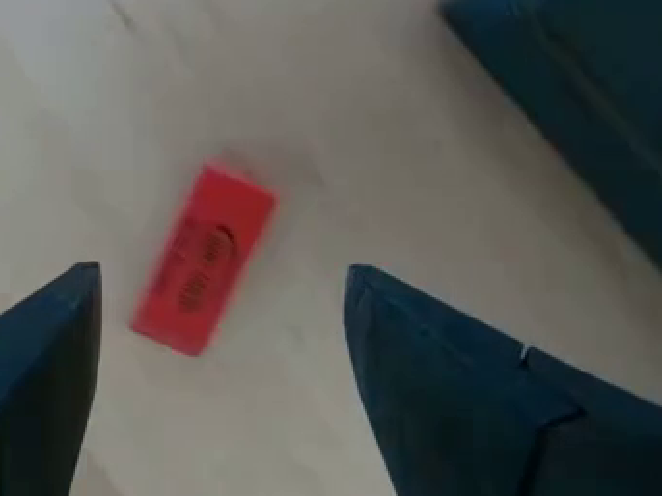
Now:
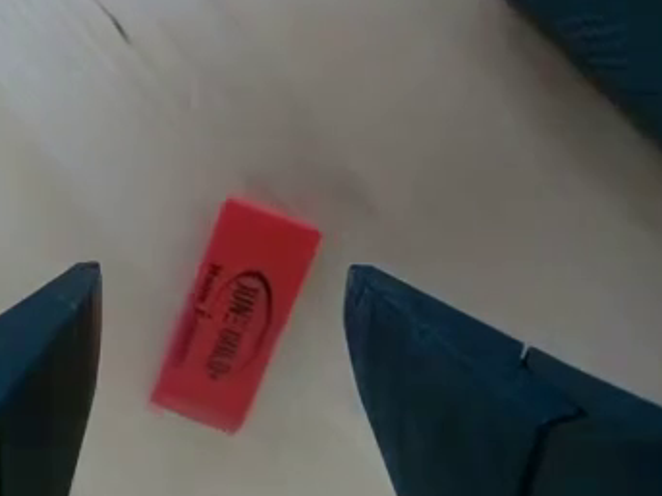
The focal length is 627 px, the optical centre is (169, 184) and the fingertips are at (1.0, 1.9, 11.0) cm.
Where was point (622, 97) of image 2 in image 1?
[527, 108]
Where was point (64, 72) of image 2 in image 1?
[76, 51]
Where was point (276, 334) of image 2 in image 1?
[237, 276]
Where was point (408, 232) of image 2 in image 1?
[347, 200]
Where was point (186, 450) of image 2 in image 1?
[159, 373]
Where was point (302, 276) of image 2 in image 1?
[260, 231]
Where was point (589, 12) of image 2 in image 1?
[487, 48]
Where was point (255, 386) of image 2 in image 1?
[219, 318]
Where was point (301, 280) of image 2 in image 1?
[259, 234]
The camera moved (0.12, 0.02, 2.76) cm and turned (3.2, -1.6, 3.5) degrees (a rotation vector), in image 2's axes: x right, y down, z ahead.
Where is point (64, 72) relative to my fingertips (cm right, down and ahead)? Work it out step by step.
In image 1: (76, 51)
Lens distortion: small
Without the rotation = (76, 51) rotated by (-3.2, 1.6, -3.5) degrees = (88, 93)
Disparity in x = 88 − 64 = 24 px
Pixels from centre = 88 − 169 = -81 px
Depth = (focal length × move right − pixels from centre × move ahead) ÷ disparity = (627 × 0.12 − (-81) × 2.76) ÷ 24 = (75.24 − (-223.56)) ÷ 24 = 298.8 ÷ 24 = 12.5 cm
Right of the camera = (x − centre x) × depth ÷ focal length = (64 − 169) × 12.5 ÷ 627 = -2.1 cm
Down from the camera = (y − centre y) × depth ÷ focal length = (72 − 184) × 12.5 ÷ 627 = -2.2 cm
From the fingertips = (right, down, depth) − fingertips = (-2.1, -2.2, 12.5) − (1.0, 1.9, 11.0) = (-3.1, -4.1, 1.5) cm
Between the fingers? no
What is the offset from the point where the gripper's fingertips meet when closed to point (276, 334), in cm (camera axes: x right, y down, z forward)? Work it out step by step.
In image 1: (237, 276)
Lens distortion: small, but the shift is too small to rely on once the turn is undone
Estimated depth ≈ 12.7 cm
Right of the camera = (x − centre x) × depth ÷ focal length = (276 − 169) × 12.7 ÷ 627 = 2.2 cm
Down from the camera = (y − centre y) × depth ÷ focal length = (334 − 184) × 12.7 ÷ 627 = 3.0 cm
From the fingertips = (right, down, depth) − fingertips = (2.2, 3.0, 12.7) − (1.0, 1.9, 11.0) = (1.2, 1.1, 1.7) cm
Between the fingers? maybe
